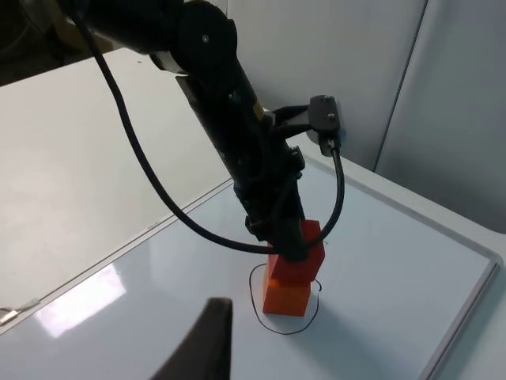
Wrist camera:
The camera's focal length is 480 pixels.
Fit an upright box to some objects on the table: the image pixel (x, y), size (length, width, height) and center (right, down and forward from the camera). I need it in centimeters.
1. orange cube: [279, 297], [5.2, 1.2, 5.8], [3.5, 12.7, 54.3] cm

